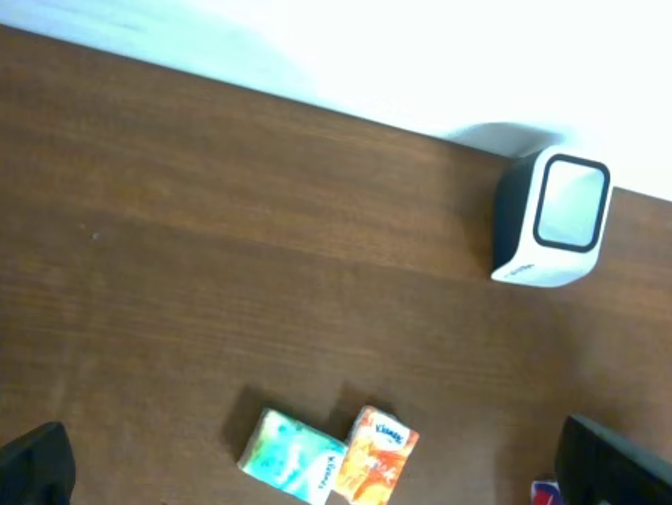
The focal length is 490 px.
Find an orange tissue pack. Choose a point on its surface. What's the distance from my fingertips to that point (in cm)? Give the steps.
Where the fingertips would meet: at (313, 446), depth ≈ 9.5 cm
Orange tissue pack: at (382, 439), depth ≈ 41.6 cm
Forward = object depth − fingertip depth = 41.6 − 9.5 = 32.1 cm
Right of the fingertips ≈ 5.5 cm
Down from the fingertips ≈ 10.7 cm
Total distance = √(forward² + right² + down²) = √(32.1² + 5.5² + 10.7²) = 34.3 cm
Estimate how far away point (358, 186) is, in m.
0.489
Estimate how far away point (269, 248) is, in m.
0.452
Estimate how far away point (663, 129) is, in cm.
46.2
